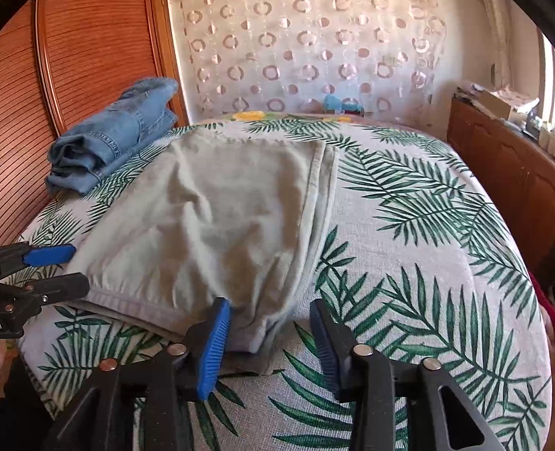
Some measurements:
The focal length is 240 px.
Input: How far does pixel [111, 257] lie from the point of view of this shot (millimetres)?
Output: ~151 millimetres
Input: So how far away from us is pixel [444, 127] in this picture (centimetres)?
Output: ~156.8 centimetres
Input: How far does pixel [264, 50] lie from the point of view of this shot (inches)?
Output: ~62.9 inches
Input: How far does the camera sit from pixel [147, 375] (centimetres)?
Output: ~6.1 centimetres
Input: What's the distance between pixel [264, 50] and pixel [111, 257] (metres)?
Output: ~2.064 metres
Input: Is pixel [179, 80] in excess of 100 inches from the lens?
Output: no
